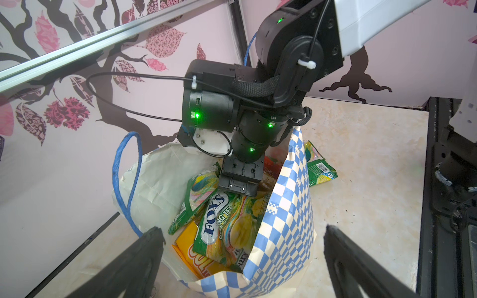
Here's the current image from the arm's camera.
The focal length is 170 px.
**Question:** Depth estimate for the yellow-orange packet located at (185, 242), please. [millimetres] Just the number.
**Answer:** 309

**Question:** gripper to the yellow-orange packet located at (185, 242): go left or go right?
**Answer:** left

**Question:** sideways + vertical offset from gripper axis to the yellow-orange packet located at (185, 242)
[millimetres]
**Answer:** 102 left, 207 down

